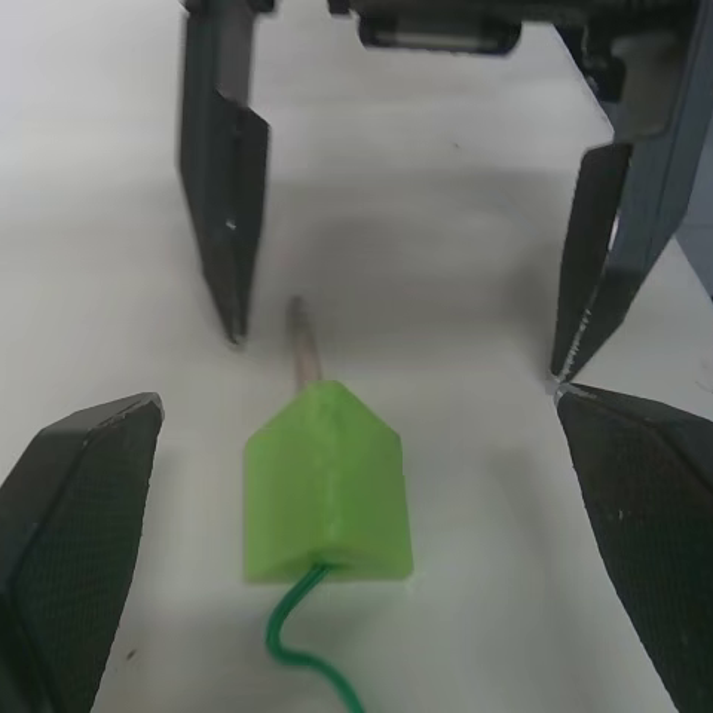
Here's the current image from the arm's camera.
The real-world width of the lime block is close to 0.03 m.
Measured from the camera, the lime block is 0.09 m away.
